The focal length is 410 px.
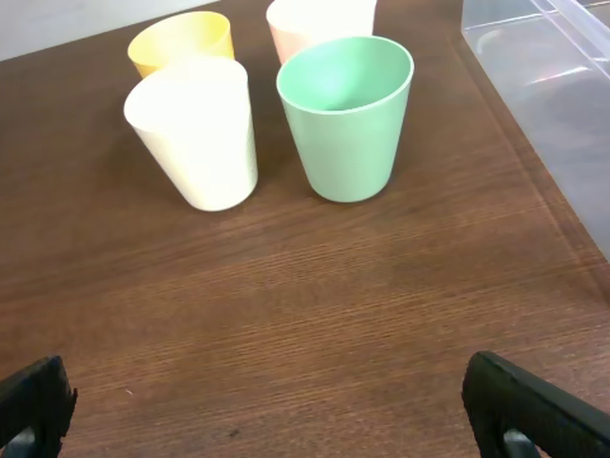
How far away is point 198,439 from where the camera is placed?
0.662 feet

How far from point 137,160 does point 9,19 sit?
347mm

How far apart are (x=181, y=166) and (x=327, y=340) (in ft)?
0.447

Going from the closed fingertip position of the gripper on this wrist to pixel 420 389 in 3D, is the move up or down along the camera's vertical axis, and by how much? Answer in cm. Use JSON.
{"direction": "down", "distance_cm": 4.5}

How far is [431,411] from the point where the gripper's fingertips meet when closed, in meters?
0.135

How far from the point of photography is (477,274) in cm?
24.1

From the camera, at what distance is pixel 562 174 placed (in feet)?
0.868

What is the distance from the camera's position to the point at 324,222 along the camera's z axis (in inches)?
10.95

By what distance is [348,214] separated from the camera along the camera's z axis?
0.280 metres

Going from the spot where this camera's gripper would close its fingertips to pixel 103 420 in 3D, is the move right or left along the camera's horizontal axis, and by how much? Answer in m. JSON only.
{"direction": "left", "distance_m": 0.100}

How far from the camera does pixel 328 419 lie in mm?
201

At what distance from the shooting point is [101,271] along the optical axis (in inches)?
10.86

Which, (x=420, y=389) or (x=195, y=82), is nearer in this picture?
(x=420, y=389)

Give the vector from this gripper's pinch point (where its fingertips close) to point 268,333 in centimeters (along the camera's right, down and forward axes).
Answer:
(-1.2, 2.5, 13.8)

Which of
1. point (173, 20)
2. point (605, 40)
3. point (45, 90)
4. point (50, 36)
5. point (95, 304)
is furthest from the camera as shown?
point (50, 36)

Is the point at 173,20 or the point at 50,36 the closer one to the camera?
the point at 173,20

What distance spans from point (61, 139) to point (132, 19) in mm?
239

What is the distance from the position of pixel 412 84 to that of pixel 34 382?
1.158ft

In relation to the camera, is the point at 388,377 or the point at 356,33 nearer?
the point at 388,377

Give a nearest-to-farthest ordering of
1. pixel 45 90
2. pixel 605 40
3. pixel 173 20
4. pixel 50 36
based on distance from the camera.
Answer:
pixel 605 40, pixel 173 20, pixel 45 90, pixel 50 36

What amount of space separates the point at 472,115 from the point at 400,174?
0.083 meters

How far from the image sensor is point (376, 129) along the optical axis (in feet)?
0.744

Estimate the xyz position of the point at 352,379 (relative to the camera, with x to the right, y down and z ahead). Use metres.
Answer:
(0.024, 0.077, 0.212)

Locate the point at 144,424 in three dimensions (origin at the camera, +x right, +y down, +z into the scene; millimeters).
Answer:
(-84, 102, 209)

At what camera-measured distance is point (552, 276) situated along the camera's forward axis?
0.769ft

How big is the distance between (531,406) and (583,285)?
0.615ft

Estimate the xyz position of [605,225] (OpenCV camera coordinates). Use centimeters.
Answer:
(15.9, -0.2, 23.1)
